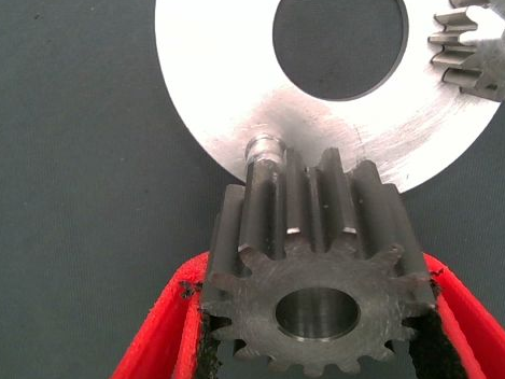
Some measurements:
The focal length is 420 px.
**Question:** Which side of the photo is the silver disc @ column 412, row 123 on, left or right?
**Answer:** Right.

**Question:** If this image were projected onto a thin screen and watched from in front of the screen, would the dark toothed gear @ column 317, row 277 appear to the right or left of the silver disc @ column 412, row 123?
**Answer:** Left.

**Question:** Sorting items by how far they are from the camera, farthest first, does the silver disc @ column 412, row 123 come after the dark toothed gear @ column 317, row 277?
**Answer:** No.

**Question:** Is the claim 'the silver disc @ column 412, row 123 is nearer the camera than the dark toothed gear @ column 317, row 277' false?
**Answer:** Yes.

